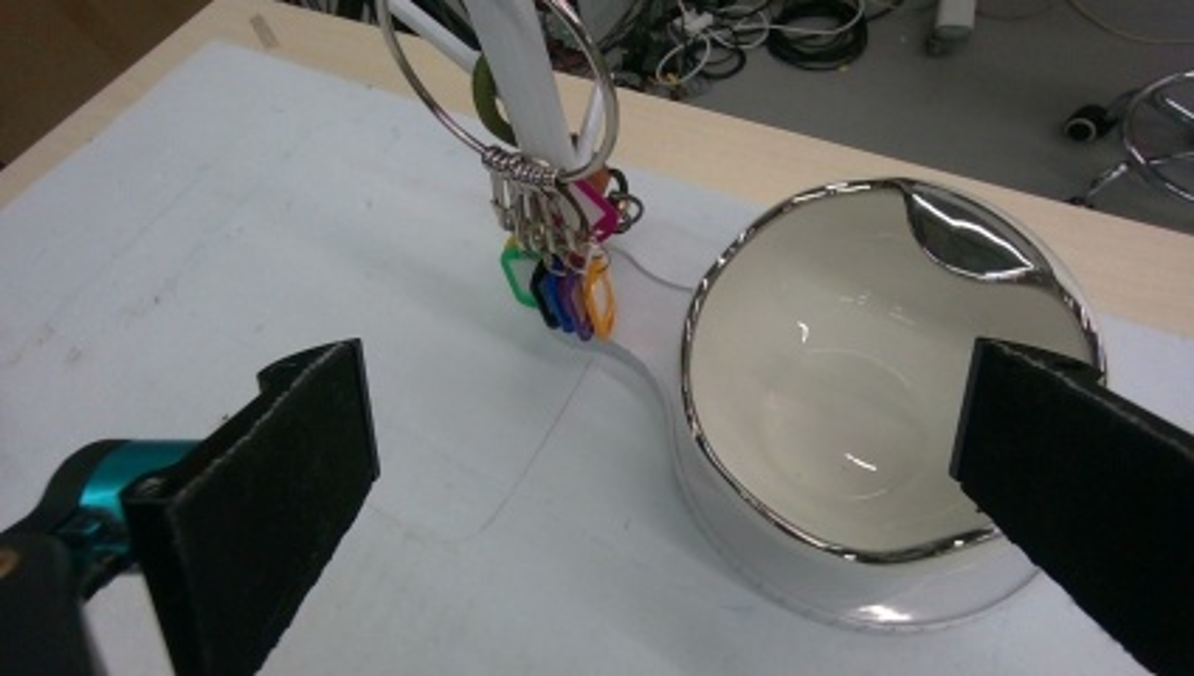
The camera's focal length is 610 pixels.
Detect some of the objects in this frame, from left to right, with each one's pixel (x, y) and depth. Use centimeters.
1. colorful key tag: [519, 266]; 27.9 cm
2. colorful key tag: [573, 285]; 26.6 cm
3. colorful key tag: [592, 204]; 25.3 cm
4. colorful key tag: [598, 297]; 27.6 cm
5. black cable: [713, 71]; 136.4 cm
6. black cable: [801, 52]; 134.3 cm
7. white bowl with silver rim: [815, 376]; 26.3 cm

